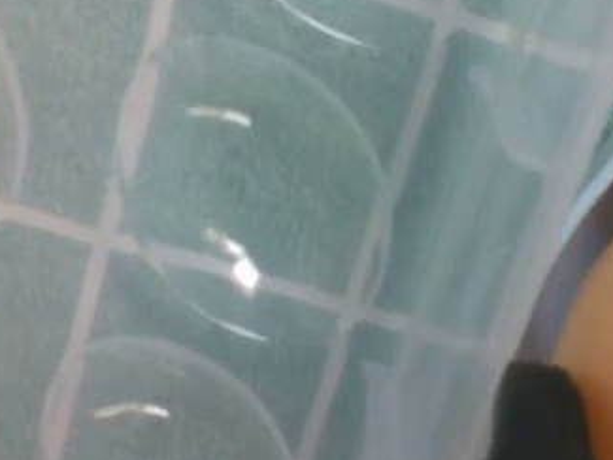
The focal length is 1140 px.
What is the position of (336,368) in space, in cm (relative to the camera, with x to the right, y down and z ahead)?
(0.5, 2.3, 19.2)

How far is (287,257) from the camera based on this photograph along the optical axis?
187 mm

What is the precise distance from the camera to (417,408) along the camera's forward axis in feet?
0.62

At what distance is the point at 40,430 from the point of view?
0.659 ft

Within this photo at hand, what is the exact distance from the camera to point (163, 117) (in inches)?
7.17

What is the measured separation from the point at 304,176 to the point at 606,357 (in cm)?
7.9

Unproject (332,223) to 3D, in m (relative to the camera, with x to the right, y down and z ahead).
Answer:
(0.004, -0.001, 0.184)

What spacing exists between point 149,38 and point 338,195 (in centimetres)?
3.8

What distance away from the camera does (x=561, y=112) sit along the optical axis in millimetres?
174

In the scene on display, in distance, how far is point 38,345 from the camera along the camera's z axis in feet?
0.64

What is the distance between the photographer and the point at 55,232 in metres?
0.19

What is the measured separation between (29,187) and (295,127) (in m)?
0.04

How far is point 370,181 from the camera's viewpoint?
0.18 meters

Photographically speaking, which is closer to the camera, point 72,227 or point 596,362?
point 596,362

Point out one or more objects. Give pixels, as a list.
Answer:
- clear egg box (170, 217)

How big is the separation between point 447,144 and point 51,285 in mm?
69
